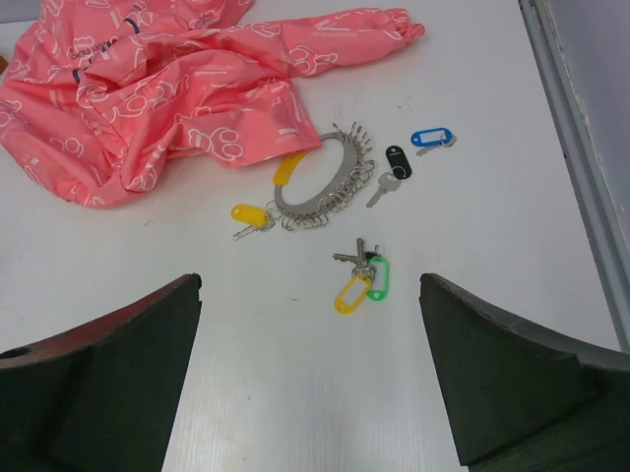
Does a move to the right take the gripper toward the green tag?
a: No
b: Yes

b

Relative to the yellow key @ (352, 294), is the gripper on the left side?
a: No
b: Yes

b

